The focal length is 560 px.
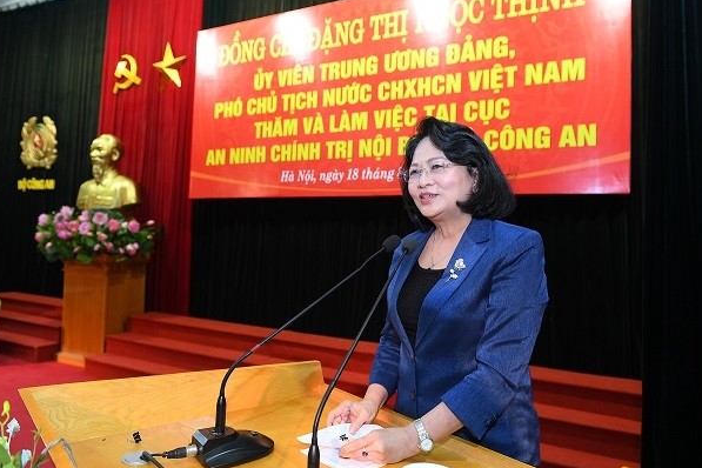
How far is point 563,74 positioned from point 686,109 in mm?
629

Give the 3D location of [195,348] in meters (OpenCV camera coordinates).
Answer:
(-1.09, 0.81, 3.91)

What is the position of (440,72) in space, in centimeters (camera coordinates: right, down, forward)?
(53, -97, 333)

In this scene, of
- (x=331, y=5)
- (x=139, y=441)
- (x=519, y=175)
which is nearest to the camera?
(x=139, y=441)

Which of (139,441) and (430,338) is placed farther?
(430,338)

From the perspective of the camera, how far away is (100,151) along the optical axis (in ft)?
15.2

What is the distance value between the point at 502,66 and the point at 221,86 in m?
2.20

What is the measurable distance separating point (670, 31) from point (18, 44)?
21.6 ft

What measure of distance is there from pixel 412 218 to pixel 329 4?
2.74 meters

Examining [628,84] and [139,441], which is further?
[628,84]

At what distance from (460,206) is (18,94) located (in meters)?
6.60

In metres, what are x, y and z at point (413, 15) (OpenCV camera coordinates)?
(0.38, -1.34, 3.42)

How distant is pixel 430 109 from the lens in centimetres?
337

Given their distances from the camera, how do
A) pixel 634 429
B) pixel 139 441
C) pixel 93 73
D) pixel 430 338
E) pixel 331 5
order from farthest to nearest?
pixel 93 73 > pixel 331 5 > pixel 634 429 > pixel 430 338 > pixel 139 441

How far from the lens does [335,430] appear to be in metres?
1.04

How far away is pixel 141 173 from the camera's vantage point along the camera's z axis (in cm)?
505

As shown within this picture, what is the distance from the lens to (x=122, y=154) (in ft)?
16.4

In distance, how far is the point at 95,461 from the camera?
89 centimetres

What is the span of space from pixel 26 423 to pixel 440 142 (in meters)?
2.84

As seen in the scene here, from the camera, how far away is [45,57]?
605 centimetres

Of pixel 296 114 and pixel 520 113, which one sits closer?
pixel 520 113

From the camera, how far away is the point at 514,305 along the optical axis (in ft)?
3.69

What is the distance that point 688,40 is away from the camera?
2.58m
